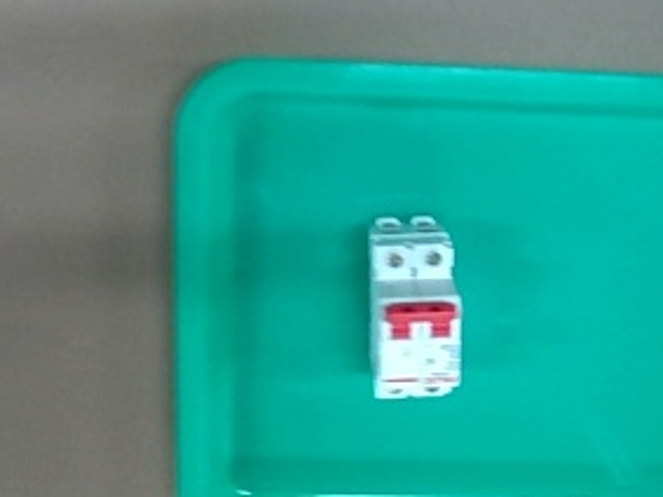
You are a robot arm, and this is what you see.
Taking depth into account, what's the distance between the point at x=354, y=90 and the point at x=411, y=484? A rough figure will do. 0.22 m.
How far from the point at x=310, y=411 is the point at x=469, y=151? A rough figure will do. 0.16 m.
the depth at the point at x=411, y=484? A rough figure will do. 0.50 m.
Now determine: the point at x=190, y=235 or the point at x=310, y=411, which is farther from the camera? The point at x=310, y=411.
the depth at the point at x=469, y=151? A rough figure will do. 0.44 m.
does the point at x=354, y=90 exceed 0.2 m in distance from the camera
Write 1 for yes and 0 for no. 1
